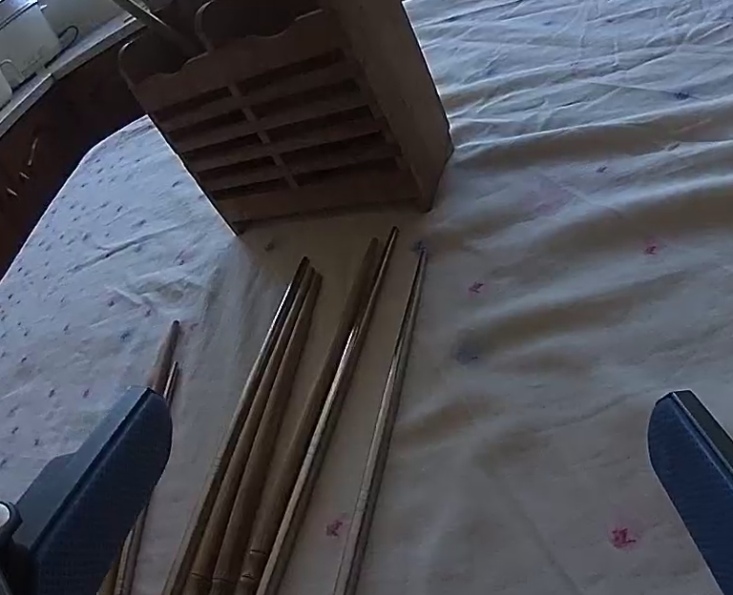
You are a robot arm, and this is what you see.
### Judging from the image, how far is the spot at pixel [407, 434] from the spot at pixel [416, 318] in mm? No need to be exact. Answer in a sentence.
The straight-line distance between the spot at pixel [407, 434] and the spot at pixel [416, 318] is 57 millimetres.

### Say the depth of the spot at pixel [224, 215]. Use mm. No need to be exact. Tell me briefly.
The spot at pixel [224, 215] sits 365 millimetres from the camera.

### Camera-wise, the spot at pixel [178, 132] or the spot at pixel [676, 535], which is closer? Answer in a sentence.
Between the spot at pixel [178, 132] and the spot at pixel [676, 535], the one that comes first in depth is the spot at pixel [676, 535].

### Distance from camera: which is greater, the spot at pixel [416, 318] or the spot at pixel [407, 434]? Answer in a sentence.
Depth comparison of the spot at pixel [416, 318] and the spot at pixel [407, 434]: the farther is the spot at pixel [416, 318].

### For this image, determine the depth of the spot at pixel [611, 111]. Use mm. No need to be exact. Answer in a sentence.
In camera coordinates, the spot at pixel [611, 111] has a depth of 289 millimetres.

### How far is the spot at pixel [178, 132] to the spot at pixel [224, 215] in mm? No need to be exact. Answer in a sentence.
Between the spot at pixel [178, 132] and the spot at pixel [224, 215], the distance is 64 millimetres.

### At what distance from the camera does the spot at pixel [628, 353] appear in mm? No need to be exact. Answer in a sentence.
The camera depth at the spot at pixel [628, 353] is 192 millimetres.

